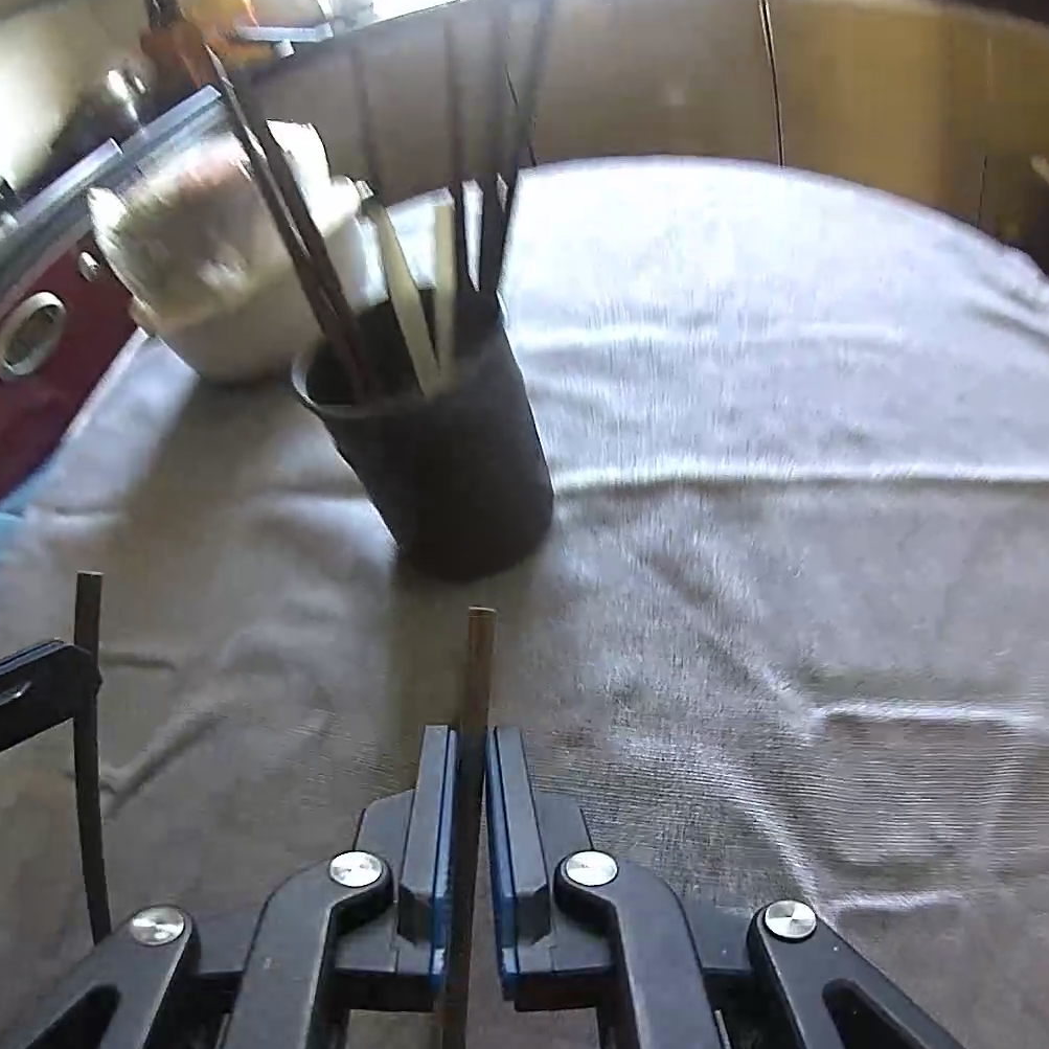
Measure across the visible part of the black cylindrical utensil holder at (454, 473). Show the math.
Actual span ≈ 12.1 cm
Edge pixels: (369, 309), (527, 554)
Span in pixels = √((527 − 369)² + (554 − 309)²) = 292 px
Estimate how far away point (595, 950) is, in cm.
7.0
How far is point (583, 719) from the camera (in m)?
0.228
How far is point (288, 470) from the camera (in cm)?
35.9
